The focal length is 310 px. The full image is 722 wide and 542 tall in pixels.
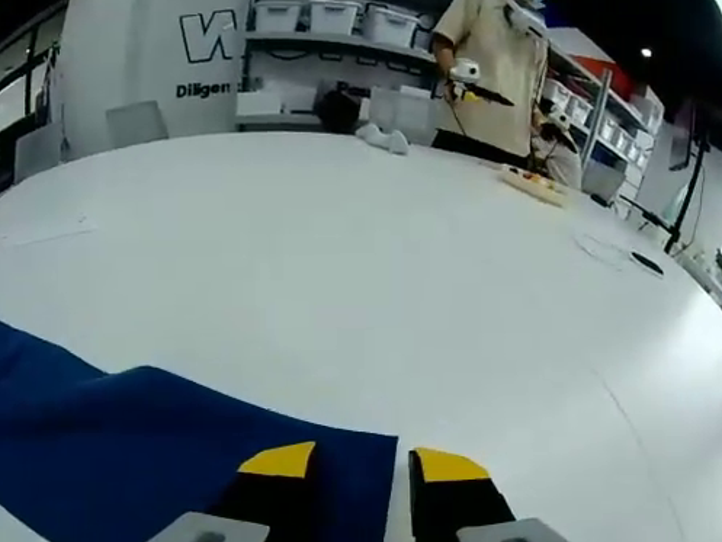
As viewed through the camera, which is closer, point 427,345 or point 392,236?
point 427,345

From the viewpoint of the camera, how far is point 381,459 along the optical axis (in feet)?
0.361

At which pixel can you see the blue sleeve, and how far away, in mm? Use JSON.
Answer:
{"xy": [134, 432], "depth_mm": 95}

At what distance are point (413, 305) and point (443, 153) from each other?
0.792 metres

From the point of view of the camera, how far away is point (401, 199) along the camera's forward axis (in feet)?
1.294

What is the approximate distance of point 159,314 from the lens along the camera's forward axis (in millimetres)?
163

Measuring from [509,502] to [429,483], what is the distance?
0.068m

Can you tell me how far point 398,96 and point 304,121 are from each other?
60.9cm

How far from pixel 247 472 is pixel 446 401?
0.107 meters

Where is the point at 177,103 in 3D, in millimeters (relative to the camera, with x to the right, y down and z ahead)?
(-1398, -1366, 1833)

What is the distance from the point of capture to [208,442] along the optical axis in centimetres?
10.3

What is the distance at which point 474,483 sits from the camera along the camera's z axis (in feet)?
0.229

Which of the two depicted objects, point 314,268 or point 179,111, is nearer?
point 314,268

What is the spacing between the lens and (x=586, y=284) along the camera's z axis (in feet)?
0.979

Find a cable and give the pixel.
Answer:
[635, 259]

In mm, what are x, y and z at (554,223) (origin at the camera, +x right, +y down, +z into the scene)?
(355, -99, 484)

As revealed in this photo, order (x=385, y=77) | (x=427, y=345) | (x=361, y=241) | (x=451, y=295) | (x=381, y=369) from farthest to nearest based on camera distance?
(x=385, y=77) → (x=361, y=241) → (x=451, y=295) → (x=427, y=345) → (x=381, y=369)

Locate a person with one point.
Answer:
(496,53)

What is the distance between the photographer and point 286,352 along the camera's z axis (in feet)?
0.517

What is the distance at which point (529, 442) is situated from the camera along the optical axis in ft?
0.411
